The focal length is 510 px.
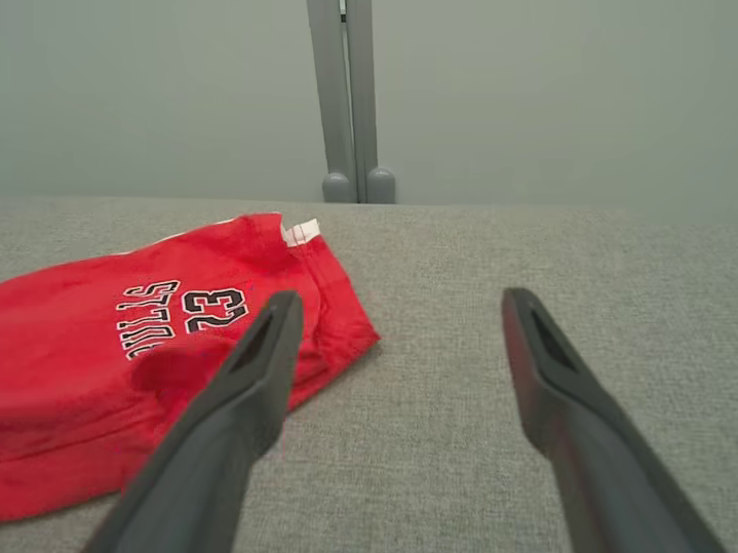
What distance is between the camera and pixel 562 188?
66.0 cm

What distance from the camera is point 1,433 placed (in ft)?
0.595

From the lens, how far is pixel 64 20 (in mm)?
607

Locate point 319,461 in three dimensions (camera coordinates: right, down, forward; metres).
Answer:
(-0.019, 0.071, 0.198)

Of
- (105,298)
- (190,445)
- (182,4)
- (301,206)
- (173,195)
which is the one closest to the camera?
(190,445)

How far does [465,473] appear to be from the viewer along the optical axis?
192mm

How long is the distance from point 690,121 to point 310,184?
479 millimetres

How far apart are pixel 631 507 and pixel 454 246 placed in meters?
0.262

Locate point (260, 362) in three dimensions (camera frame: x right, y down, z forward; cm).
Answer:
(-1.8, 1.4, 8.5)

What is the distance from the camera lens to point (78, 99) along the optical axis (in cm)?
66.6

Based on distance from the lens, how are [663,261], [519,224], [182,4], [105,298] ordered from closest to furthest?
[105,298] < [663,261] < [519,224] < [182,4]

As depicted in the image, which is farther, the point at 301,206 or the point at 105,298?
the point at 301,206

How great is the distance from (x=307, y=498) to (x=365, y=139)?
538 mm

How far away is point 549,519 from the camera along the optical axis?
17.7cm

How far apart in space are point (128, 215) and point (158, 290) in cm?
14.0

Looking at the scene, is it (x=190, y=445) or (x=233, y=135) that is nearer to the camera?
(x=190, y=445)

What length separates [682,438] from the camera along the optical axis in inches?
7.89

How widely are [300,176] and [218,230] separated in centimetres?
40.9

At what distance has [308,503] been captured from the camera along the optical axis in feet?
0.608

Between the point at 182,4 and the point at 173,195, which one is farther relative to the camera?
the point at 173,195

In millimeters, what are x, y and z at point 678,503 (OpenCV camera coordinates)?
(39, 28, 62)

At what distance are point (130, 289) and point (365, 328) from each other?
0.125m

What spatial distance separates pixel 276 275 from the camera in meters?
0.284
